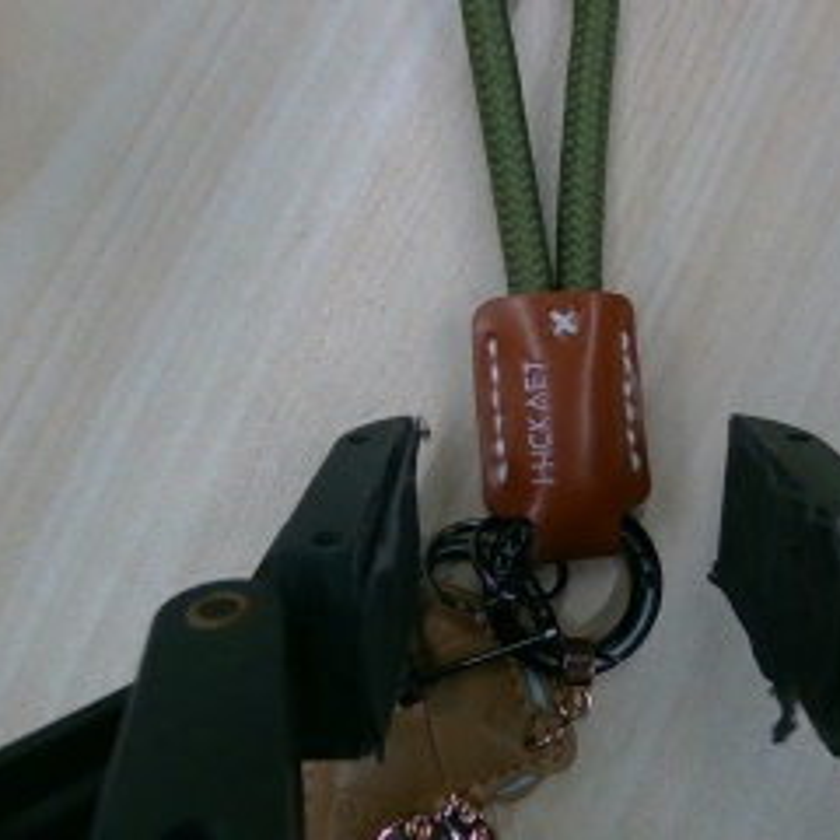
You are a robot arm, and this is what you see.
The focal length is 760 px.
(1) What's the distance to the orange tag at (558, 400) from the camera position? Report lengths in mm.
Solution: 106 mm
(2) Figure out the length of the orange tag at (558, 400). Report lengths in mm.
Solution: 38 mm
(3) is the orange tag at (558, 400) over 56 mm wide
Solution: no
